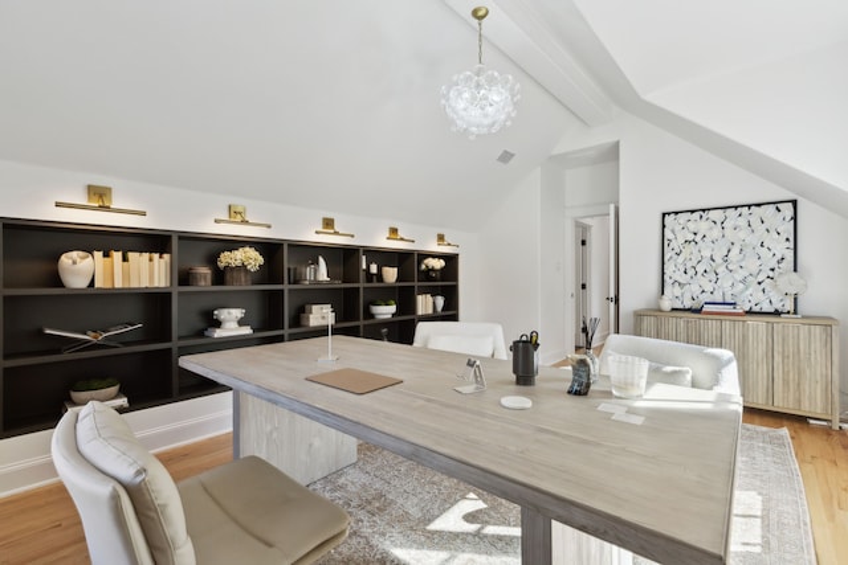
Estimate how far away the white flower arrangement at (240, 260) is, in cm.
311.3
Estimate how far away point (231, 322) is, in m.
3.098
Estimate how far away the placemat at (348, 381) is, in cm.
152.7
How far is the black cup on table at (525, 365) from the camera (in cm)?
145.5
